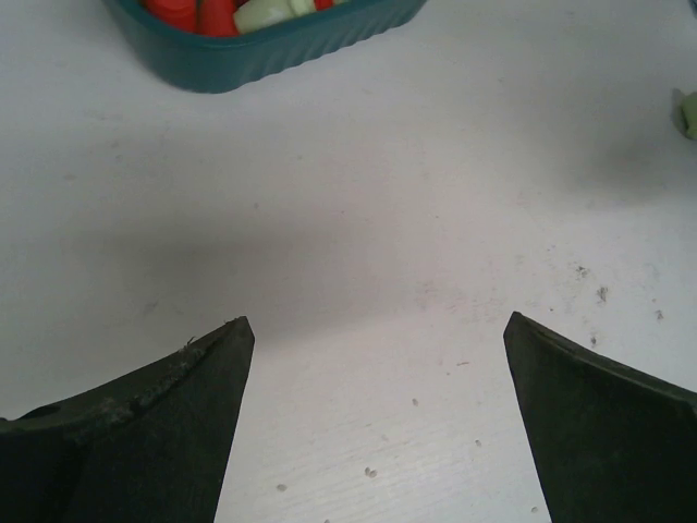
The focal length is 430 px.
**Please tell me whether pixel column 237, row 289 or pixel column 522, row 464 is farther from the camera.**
Pixel column 522, row 464 is the more distant one.

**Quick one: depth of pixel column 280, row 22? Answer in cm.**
About 24 cm from the camera.

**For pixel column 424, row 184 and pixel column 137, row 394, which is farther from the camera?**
Pixel column 424, row 184 is deeper.

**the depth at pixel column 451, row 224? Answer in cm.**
That's 31 cm.

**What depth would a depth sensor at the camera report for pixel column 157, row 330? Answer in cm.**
That's 23 cm.

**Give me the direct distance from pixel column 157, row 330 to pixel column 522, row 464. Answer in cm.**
Approximately 25 cm.

